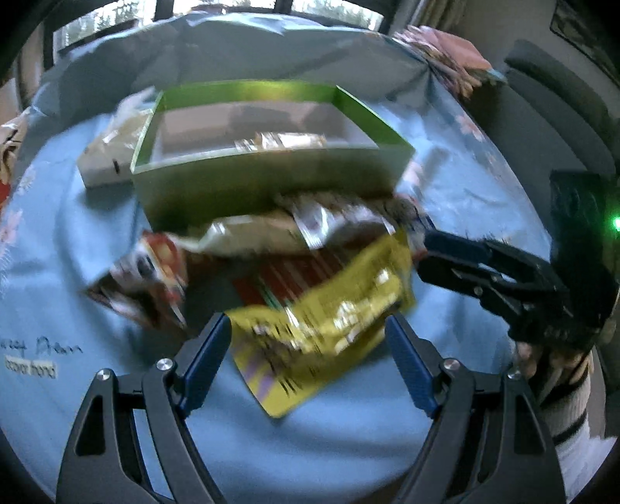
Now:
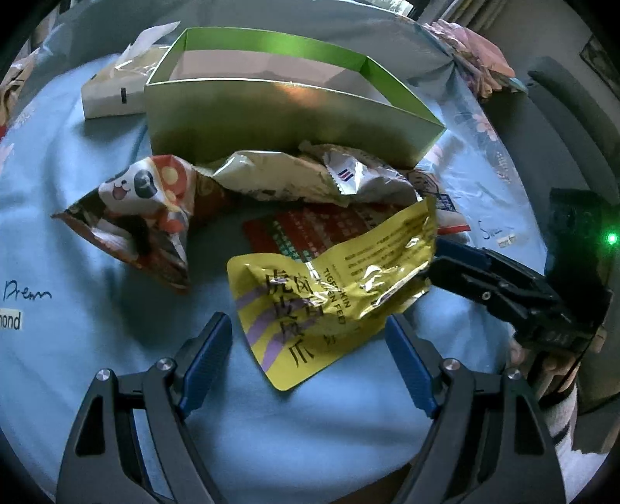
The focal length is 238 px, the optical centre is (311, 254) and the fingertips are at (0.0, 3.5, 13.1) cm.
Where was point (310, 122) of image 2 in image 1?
[283, 177]
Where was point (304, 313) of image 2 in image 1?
[287, 353]
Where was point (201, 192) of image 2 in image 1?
[192, 261]
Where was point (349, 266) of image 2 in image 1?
[323, 306]
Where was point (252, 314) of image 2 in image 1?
[244, 358]
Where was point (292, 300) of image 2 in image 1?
[275, 344]
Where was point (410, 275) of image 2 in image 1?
[381, 307]
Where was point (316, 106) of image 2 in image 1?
[286, 164]
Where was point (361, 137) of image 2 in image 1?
[333, 179]
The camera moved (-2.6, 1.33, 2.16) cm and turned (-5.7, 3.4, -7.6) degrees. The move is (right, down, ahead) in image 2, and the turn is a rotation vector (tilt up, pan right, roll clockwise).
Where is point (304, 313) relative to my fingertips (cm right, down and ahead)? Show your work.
Same point in image 1: (287, 353)
Lens distortion: small
Corrected for the turn = (287, 353) rotated by (5.7, -3.4, 7.6) degrees = (263, 322)
Disparity in x = 263 − 304 = -41 px
Pixels from centre = 263 − 311 = -48 px
Depth = (focal length × move right − pixels from centre × move ahead) ÷ disparity = (238 × (-2.6) − (-48) × 2.16) ÷ (-41) = (-618.8 − (-103.68)) ÷ (-41) = -515.12 ÷ (-41) = 12.6 cm
Right of the camera = (x − centre x) × depth ÷ focal length = (304 − 311) × 12.6 ÷ 238 = -0.4 cm
Down from the camera = (y − centre y) × depth ÷ focal length = (313 − 254) × 12.6 ÷ 238 = 3.1 cm
Offset = (right, down, depth) − fingertips = (-0.4, 3.1, 12.6) − (0.0, 3.5, 13.1) = (-0.4, -0.4, -0.5) cm
Would closing now pinch that exact spot? yes
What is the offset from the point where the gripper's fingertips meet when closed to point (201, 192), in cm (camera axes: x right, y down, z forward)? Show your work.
Same point in image 1: (192, 261)
Lens distortion: too large to triangulate
Estimated depth ≈ 11.2 cm
Right of the camera ≈ -5.8 cm
Down from the camera ≈ -3.2 cm
Offset = (right, down, depth) − fingertips = (-5.8, -3.2, 11.2) − (0.0, 3.5, 13.1) = (-5.8, -6.7, -1.9) cm
Would closing now pinch that exact spot? no
